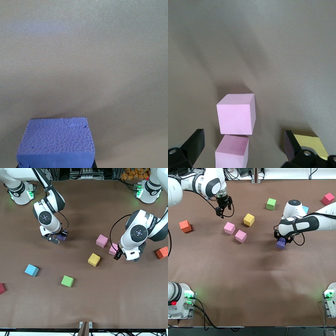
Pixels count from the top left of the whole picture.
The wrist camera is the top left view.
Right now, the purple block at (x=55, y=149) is 0.045m from the gripper tips.
